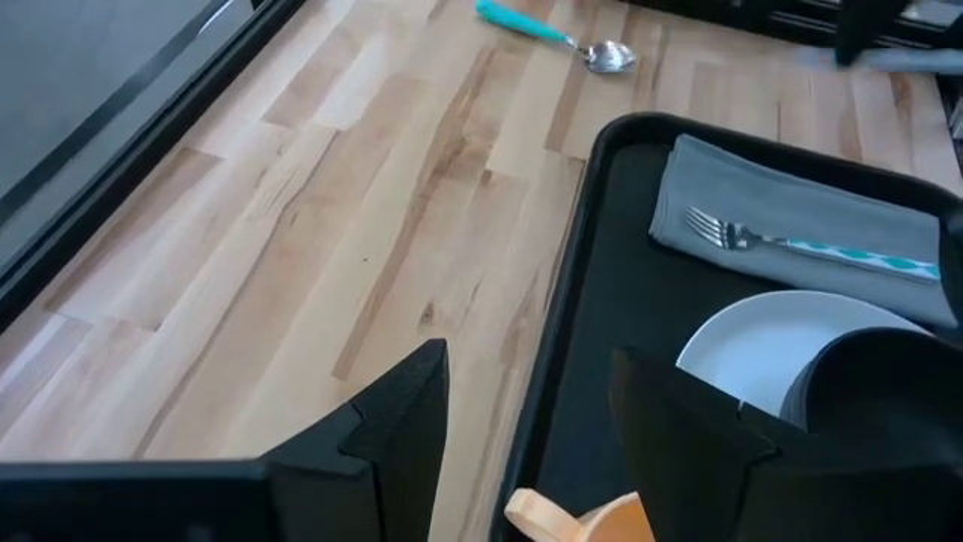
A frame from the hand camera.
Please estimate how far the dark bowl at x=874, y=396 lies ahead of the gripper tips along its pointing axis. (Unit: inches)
about 7.3 inches
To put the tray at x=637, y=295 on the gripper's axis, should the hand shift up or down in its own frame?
down
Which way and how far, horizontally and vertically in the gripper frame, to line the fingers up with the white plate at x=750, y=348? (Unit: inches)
7.4 inches right, 4.7 inches down
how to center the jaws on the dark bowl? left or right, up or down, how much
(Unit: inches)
10.0 inches right, 5.3 inches down
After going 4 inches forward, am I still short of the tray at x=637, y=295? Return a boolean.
true
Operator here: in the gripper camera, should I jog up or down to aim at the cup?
down
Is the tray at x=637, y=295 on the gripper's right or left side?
right
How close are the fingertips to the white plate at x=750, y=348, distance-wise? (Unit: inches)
about 12.5 inches
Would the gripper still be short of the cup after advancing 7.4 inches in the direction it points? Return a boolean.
false
